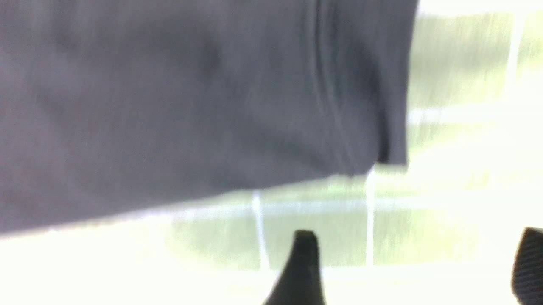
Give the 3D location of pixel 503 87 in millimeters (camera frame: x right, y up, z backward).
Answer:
(81, 26, -140)

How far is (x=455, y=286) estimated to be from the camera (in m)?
0.18

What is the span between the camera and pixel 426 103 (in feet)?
0.47

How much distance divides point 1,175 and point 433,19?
0.592 feet

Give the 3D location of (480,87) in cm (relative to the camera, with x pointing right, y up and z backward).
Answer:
(7.3, 2.6, -14.0)

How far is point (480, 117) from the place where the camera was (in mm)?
145

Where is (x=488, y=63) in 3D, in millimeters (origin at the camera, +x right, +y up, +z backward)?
(73, 34, -136)

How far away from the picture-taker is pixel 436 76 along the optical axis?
138mm

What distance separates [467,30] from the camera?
132mm

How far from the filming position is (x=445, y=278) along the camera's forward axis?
0.18m

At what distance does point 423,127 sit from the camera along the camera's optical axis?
0.482ft

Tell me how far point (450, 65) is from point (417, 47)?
1.4cm

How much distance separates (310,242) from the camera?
0.341 ft

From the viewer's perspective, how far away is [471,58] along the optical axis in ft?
0.44
